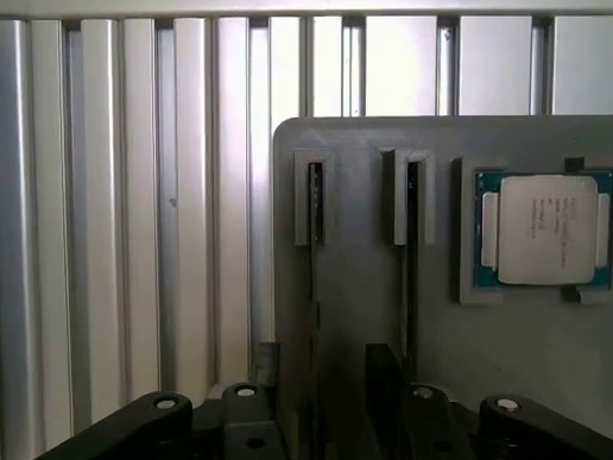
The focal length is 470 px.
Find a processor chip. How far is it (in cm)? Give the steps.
Location: (547, 210)
Edge pixels: (547, 175), (547, 284)
Size in pixels = 284 - 175 = 109 px
True size ~ 4.2 cm
Distance from the camera = focal length * true size / size in pixels = 470 * 4.2 / 109 = 18.1 cm
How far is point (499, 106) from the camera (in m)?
0.20
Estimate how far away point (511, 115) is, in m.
0.19
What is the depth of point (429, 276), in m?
0.19
